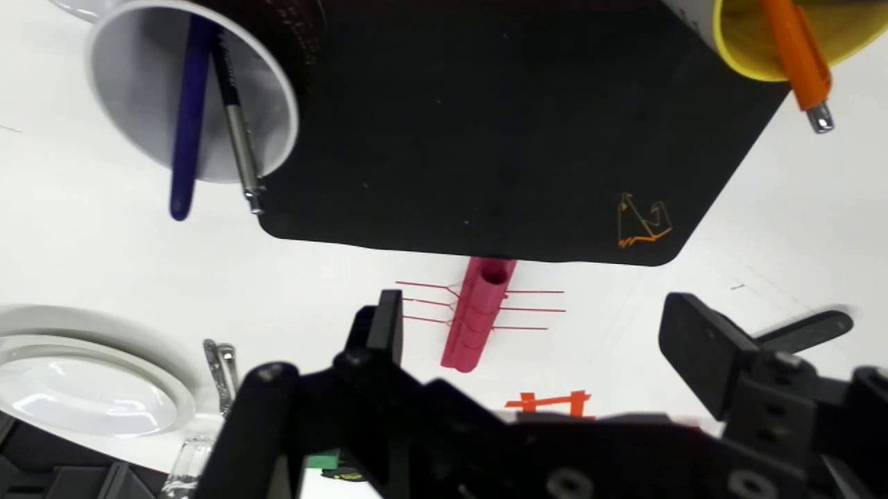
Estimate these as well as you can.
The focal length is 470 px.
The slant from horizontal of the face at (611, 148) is 1 degree.
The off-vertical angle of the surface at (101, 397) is 89 degrees.
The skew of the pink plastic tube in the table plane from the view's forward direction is 12 degrees.
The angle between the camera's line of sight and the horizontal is 45 degrees.
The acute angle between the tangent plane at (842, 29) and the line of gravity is 2 degrees.
